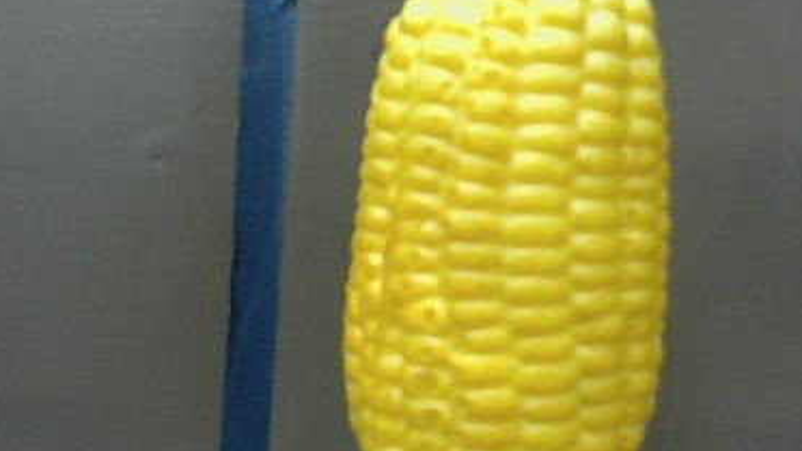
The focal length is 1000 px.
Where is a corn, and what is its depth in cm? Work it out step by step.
Position in the image: (509, 270)
Edges: (358, 204), (670, 221)
Span in pixels = sqrt((670 - 358)**2 + (221 - 204)**2) = 312 px
Actual span ~ 4.4 cm
Depth = focal length * actual span / span in pixels = 1000 * 4.4 / 312 = 14.1 cm
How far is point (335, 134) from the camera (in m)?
0.188
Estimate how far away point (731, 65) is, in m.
0.180
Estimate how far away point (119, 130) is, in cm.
19.2
